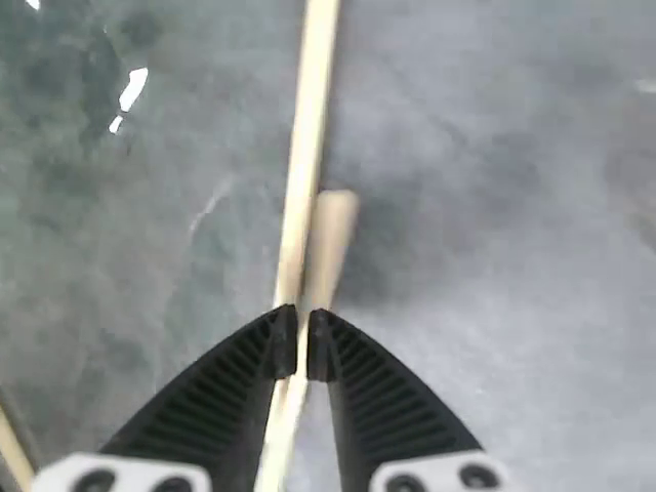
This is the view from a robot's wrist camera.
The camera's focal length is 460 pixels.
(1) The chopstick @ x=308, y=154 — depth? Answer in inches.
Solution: 4.0 inches
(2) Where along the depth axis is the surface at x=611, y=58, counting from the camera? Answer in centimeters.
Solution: 9.5 centimeters
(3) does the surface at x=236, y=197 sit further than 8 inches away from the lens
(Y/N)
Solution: N
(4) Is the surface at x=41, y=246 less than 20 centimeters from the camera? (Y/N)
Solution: Y
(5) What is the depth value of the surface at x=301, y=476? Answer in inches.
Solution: 6.6 inches
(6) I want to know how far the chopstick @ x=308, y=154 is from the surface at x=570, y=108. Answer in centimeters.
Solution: 5.8 centimeters
